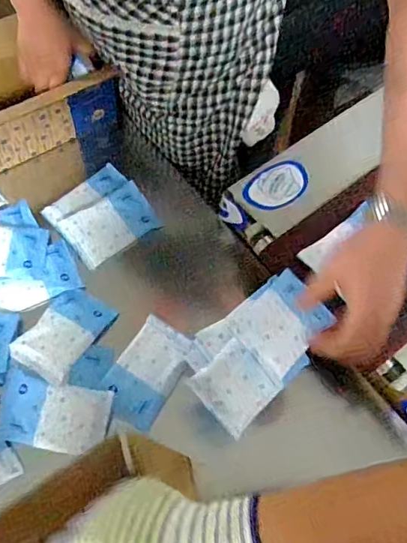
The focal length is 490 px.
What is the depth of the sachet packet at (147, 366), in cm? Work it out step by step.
Edges: (173, 327), (117, 422)
Real span ≈ 14.2 cm
Span in pixels = √((173 - 117)² + (422 - 327)²) = 110 px
Depth = focal length · real span / span in pixels = 490 · 14.2 / 110 = 63.3 cm
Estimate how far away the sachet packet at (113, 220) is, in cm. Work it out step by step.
Edges: (72, 248), (146, 200)
Real span ≈ 13.3 cm
Span in pixels = √((146 - 72)² + (248 - 200)²) = 88 px
Depth = focal length · real span / span in pixels = 490 · 13.3 / 88 = 74.1 cm
